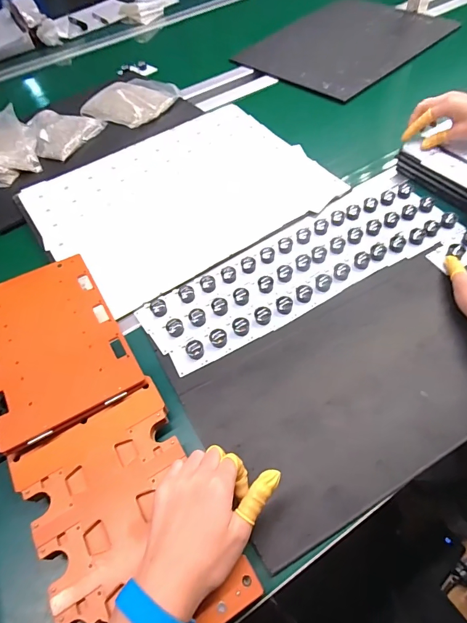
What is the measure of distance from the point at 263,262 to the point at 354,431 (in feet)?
0.892

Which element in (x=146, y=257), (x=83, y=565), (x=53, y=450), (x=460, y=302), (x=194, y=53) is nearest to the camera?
(x=83, y=565)

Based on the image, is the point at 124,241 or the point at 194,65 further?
the point at 194,65

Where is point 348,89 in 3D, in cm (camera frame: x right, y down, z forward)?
(24.9, -47.6, 82.4)

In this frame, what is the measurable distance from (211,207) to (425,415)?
18.78 inches

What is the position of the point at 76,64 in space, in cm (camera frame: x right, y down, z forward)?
(-46.8, -73.0, 114.9)

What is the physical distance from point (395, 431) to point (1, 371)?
0.450 m

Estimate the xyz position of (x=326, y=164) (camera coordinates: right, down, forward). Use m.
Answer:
(0.167, -0.262, 0.681)

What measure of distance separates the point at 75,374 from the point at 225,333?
18.6 cm

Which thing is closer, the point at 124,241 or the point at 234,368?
the point at 234,368

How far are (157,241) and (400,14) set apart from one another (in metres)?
0.985

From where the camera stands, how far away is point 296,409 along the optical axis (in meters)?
0.433

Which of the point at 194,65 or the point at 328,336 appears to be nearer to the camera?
the point at 328,336

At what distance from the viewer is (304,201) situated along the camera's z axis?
64.6cm

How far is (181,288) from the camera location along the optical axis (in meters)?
0.529

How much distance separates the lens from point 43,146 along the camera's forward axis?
0.780 metres

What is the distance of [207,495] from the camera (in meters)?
0.315

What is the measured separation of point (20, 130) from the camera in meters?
0.764

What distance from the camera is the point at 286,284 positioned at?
1.745ft

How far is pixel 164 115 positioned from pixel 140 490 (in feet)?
2.493

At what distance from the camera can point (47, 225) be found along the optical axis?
2.086 feet

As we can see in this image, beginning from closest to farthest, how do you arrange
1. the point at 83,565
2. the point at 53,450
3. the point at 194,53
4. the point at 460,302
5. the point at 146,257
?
the point at 83,565
the point at 53,450
the point at 460,302
the point at 146,257
the point at 194,53

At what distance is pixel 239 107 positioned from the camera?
0.804 m
